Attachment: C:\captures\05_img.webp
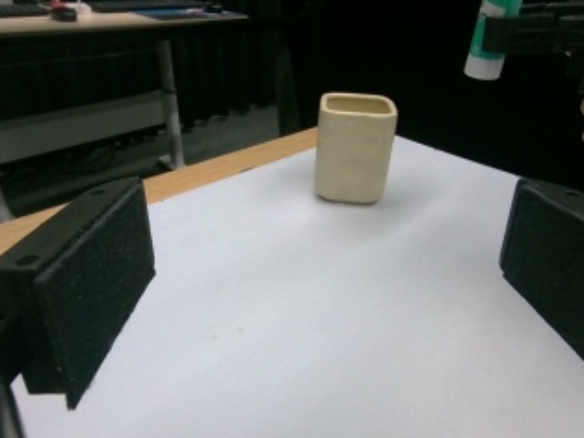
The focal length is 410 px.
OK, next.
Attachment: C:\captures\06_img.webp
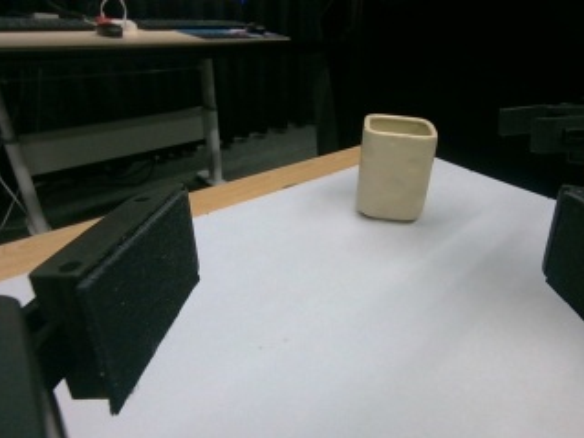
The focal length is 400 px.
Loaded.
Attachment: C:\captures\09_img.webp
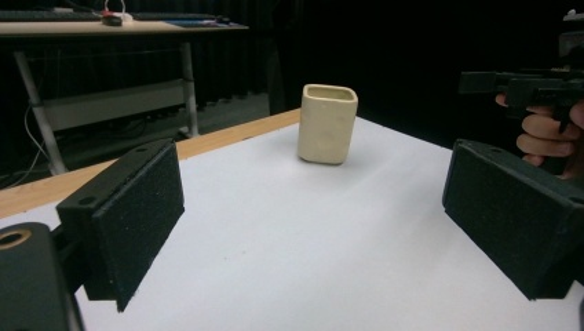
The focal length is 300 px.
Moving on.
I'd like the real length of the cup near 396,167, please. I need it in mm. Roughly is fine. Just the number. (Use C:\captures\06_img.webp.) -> 132
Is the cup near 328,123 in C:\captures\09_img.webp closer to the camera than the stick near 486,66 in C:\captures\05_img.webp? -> no
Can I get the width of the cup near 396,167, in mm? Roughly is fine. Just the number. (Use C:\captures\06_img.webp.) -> 82
